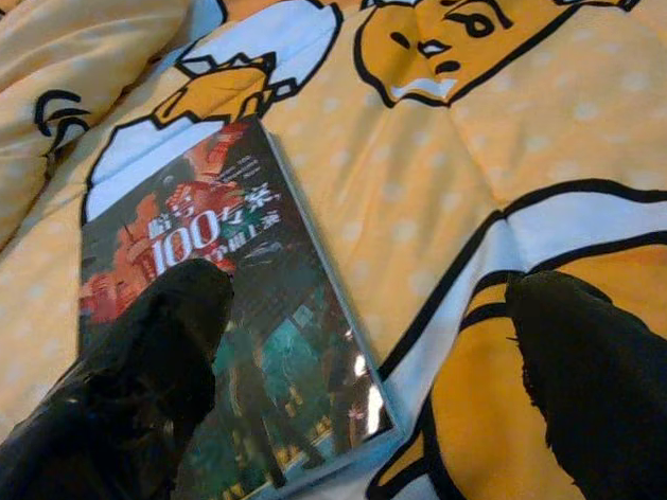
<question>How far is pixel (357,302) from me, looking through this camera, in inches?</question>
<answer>7.3 in</answer>
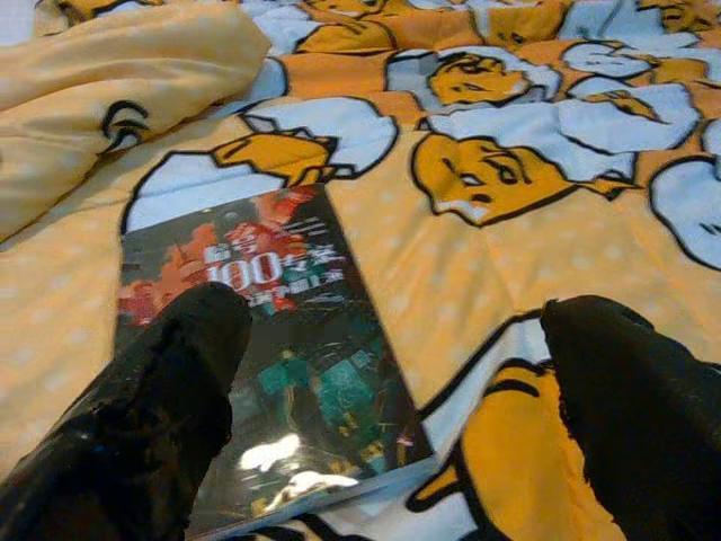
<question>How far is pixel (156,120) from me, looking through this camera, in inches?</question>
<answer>14.4 in</answer>
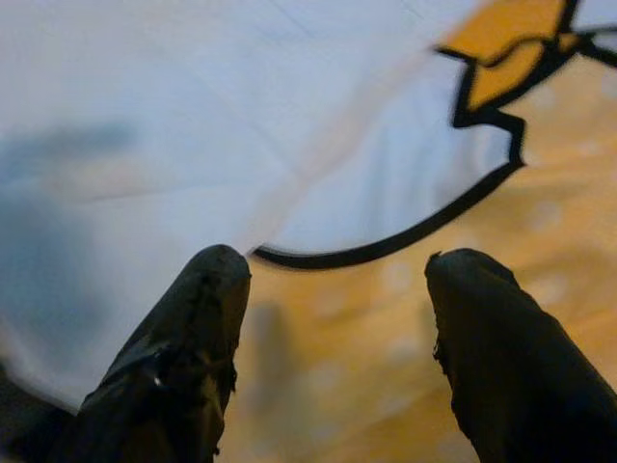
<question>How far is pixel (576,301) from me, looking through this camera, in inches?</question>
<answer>5.7 in</answer>
